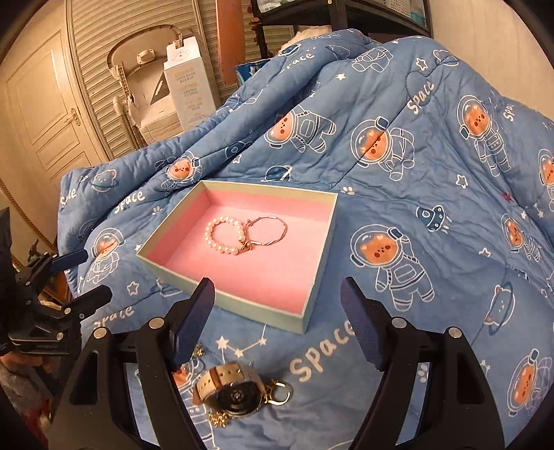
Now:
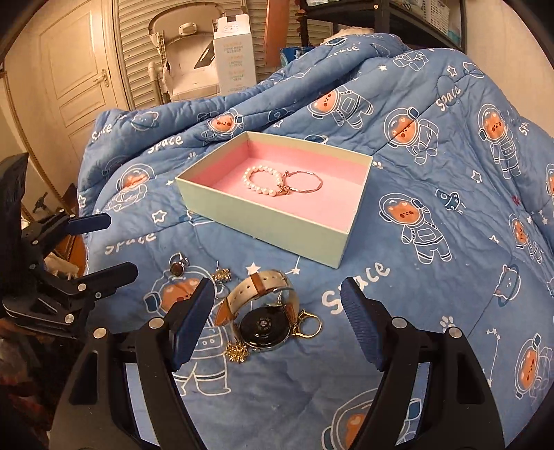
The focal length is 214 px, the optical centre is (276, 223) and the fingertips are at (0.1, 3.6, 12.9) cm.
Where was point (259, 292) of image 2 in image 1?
[218, 387]
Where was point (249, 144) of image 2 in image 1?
[207, 193]
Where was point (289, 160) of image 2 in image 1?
[250, 206]
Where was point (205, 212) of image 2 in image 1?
[171, 284]
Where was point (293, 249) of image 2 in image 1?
[257, 320]
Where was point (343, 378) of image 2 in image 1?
[315, 435]
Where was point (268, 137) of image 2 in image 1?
[225, 185]
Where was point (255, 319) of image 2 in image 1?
[229, 391]
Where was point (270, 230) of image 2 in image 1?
[232, 306]
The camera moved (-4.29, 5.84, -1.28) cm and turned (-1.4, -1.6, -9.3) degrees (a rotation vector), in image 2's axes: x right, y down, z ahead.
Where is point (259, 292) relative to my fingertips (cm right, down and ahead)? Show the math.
Match in image 1: (218, 387)
Lens distortion: too large to triangulate
Depth by eye ≈ 12.5 cm
Right of the camera ≈ -1.0 cm
Down from the camera ≈ 4.2 cm
From the fingertips = (right, down, depth) - fingertips = (-1.0, 4.2, 12.5) - (0.1, 3.6, 12.9) = (-1.1, 0.6, -0.4) cm
Between the fingers? yes
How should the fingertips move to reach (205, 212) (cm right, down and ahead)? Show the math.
Match in image 1: (171, 284)
Lens distortion: too large to triangulate
Depth by eye ≈ 23.9 cm
Right of the camera ≈ -8.3 cm
Down from the camera ≈ -1.2 cm
From the fingertips = (right, down, depth) - fingertips = (-8.3, -1.2, 23.9) - (0.1, 3.6, 12.9) = (-8.4, -4.8, 11.0) cm
Between the fingers? no
